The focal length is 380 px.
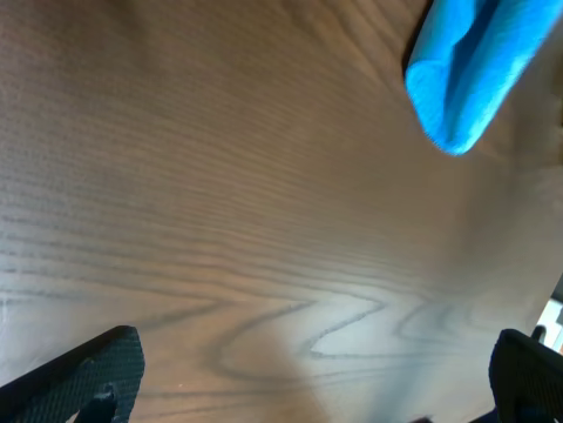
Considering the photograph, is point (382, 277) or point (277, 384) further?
point (382, 277)

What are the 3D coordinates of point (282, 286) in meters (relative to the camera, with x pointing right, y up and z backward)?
(0.001, -0.057, -0.294)

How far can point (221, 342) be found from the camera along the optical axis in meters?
0.278

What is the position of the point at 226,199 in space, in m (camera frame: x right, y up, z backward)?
(-0.033, 0.008, -0.238)

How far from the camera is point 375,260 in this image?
0.354 m

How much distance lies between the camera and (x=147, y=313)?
23.5cm

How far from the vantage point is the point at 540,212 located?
0.569 m

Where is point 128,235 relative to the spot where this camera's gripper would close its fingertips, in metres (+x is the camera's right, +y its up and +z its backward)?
(-0.089, 0.021, -0.117)

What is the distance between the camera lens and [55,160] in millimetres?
180

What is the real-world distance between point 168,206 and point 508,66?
0.270 metres

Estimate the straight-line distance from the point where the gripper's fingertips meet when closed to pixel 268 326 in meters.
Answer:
0.213

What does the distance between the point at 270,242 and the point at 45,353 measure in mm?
142

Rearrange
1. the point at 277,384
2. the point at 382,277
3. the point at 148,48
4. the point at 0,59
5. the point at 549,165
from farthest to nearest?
the point at 549,165, the point at 382,277, the point at 277,384, the point at 148,48, the point at 0,59

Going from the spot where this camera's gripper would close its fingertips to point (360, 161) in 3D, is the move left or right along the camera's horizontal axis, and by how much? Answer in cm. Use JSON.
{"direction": "right", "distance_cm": 5.5}

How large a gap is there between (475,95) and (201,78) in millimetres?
218

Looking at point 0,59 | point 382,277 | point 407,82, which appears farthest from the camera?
point 382,277

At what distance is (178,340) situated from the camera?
0.839ft

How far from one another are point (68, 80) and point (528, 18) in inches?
11.86

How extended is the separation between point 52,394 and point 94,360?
0.038 ft

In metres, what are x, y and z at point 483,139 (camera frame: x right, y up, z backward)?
(0.216, 0.077, -0.389)

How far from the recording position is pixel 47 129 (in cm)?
17.4

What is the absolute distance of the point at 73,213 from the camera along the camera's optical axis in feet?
0.631

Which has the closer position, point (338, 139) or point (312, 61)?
point (312, 61)

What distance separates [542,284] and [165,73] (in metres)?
0.824

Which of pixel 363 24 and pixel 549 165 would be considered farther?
pixel 549 165

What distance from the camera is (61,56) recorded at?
167mm

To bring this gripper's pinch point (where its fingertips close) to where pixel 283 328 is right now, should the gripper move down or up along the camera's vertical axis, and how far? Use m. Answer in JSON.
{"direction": "down", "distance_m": 0.062}
